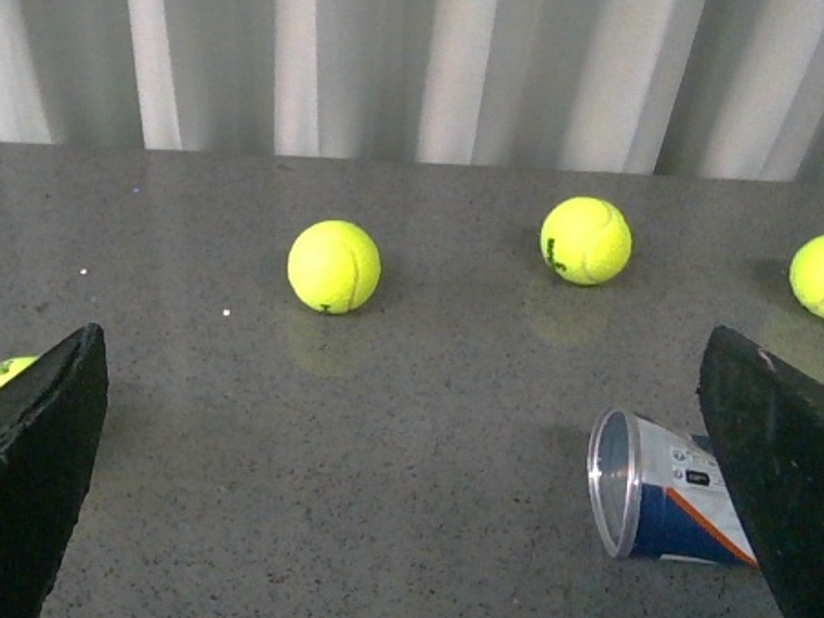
What lateral offset do the fingertips have to make up to be aligned with the can seen at (662, 504)? No need to be exact. right: 15 cm
Check the wrist cam and decide if the hand goes up or down to aim at the can seen at (662, 504). down
find the forward offset of the can seen at (662, 504) from the fingertips along the gripper's pointing direction
No need to be exact. 15 cm
